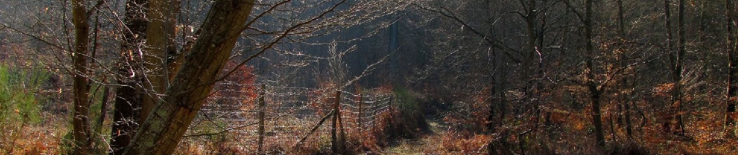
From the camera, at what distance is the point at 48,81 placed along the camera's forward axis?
336 inches

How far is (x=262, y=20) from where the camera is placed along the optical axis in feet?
18.9

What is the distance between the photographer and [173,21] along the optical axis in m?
3.97

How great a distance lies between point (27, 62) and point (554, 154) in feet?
30.1

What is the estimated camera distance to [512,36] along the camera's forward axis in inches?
592

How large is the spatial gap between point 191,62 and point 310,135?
823 centimetres

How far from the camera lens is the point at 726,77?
13.2m

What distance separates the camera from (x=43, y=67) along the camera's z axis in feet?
14.0

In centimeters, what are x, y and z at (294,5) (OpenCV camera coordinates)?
(-60, -58, 374)

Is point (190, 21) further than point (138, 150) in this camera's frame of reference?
Yes

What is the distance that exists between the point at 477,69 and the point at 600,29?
5268 mm

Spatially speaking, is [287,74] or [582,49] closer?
[582,49]

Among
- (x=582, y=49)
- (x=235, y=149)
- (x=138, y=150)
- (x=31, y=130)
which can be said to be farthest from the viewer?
(x=582, y=49)

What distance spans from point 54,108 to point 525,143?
9.12 meters

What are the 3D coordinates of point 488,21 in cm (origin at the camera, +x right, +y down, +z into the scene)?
(294, -138, 1159)

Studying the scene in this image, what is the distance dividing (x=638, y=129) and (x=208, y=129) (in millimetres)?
9879

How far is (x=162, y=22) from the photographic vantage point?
443 cm

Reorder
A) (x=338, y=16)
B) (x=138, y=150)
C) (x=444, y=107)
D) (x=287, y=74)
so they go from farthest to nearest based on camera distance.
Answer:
(x=444, y=107), (x=287, y=74), (x=338, y=16), (x=138, y=150)

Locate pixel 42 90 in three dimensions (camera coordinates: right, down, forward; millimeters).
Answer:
(-4915, 193, 7005)

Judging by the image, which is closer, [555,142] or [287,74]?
[555,142]

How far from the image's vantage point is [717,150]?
9.84 meters

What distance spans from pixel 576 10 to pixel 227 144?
9.75m

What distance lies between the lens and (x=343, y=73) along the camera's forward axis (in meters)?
14.5
